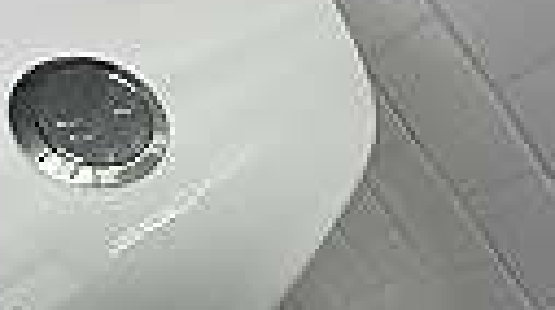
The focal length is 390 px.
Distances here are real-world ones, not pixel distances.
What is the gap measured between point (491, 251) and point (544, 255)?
4.3 centimetres

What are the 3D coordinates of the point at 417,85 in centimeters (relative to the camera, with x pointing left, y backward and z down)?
(-12.0, -33.6, -5.9)

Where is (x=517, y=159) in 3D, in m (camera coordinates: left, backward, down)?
(-0.197, -0.313, 0.004)

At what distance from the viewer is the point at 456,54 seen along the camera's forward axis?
0.308 metres

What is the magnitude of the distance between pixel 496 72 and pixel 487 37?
0.027 meters

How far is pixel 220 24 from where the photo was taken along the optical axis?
228 mm

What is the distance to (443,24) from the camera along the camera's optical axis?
1.000ft

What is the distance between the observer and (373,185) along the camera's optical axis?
0.407 meters

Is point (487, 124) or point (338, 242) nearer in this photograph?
point (487, 124)

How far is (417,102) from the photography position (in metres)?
0.342

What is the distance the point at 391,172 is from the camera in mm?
389

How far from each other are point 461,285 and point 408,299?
7.2 centimetres

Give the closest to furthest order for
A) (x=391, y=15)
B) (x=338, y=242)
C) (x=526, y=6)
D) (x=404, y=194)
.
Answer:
1. (x=526, y=6)
2. (x=391, y=15)
3. (x=404, y=194)
4. (x=338, y=242)

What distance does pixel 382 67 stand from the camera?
0.347 meters

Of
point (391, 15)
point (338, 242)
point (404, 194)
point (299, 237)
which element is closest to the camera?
point (299, 237)

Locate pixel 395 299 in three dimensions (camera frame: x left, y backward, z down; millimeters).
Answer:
(-144, -462, 176)

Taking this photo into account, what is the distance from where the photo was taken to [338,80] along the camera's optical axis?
27.9 centimetres

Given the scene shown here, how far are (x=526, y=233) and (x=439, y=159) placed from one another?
0.328ft

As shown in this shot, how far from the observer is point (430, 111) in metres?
0.339

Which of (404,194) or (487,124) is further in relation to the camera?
(404,194)

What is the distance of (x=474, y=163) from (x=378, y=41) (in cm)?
13.5

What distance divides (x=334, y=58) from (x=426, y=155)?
0.139 m

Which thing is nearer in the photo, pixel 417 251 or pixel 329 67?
pixel 329 67
